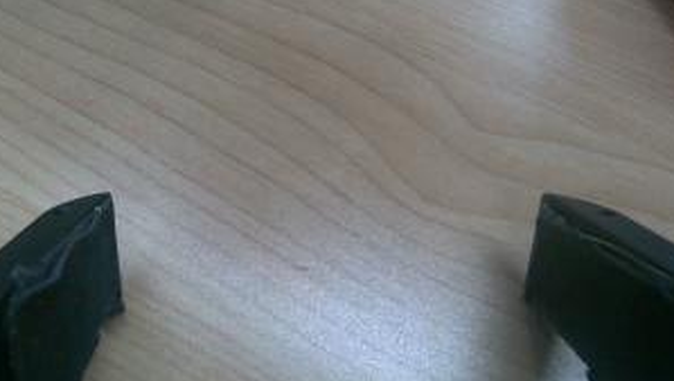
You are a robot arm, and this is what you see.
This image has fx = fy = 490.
Distance from camera: which is greater, point 648,109 or point 490,330? Format: JSON
Answer:
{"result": "point 648,109"}
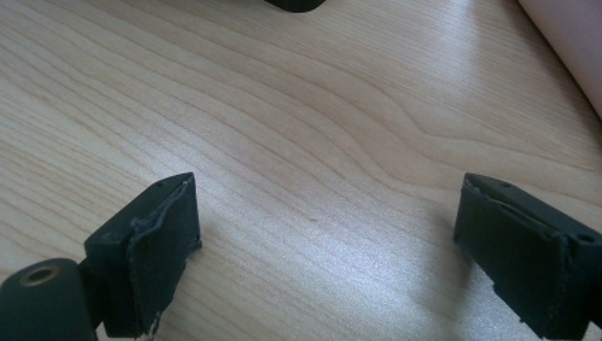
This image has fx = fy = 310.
Distance from camera: which is greater, point 372,47 or point 388,253? Format: JSON
Answer:
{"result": "point 372,47"}
